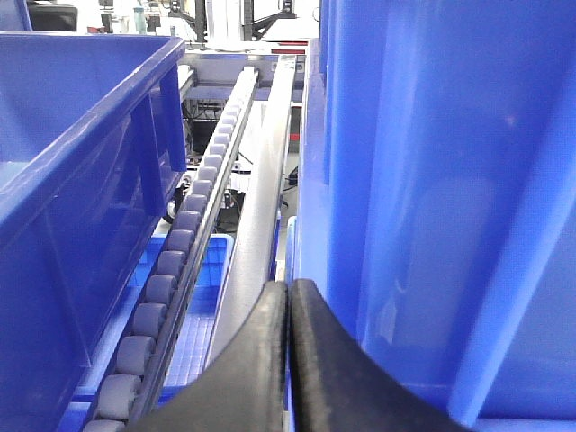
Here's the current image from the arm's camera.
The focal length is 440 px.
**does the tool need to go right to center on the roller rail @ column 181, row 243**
no

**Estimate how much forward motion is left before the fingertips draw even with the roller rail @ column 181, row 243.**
26.4 centimeters

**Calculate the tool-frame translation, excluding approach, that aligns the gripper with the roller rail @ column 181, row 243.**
9.5 centimeters left, then 11.0 centimeters down

